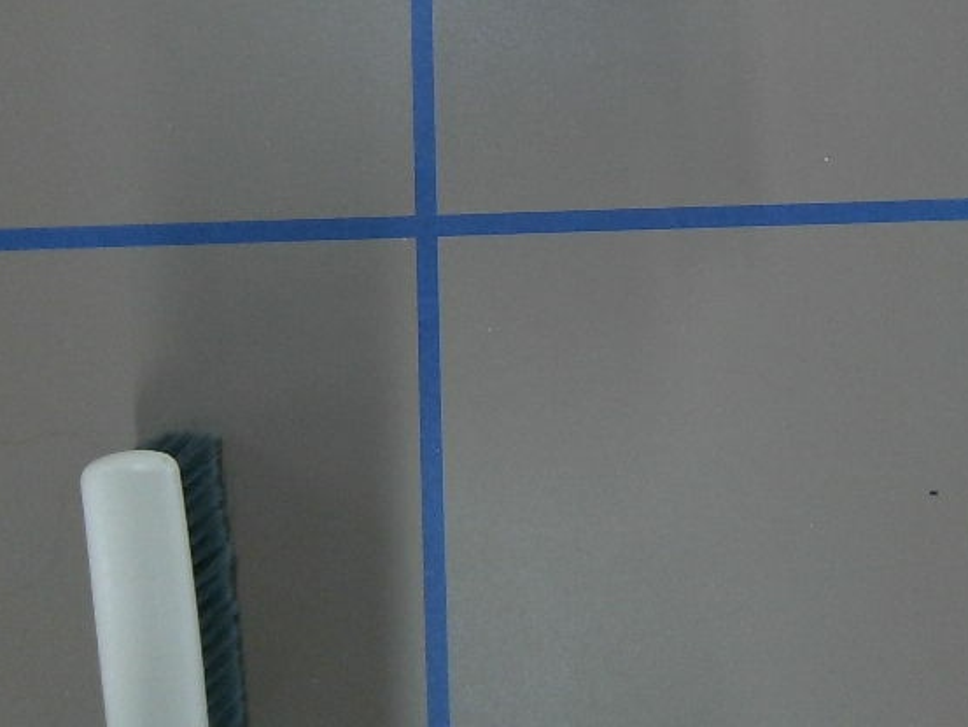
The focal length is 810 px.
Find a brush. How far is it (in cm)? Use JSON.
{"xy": [156, 526], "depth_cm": 30.8}
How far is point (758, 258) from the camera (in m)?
0.372
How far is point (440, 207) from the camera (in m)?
0.368
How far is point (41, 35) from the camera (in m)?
0.364
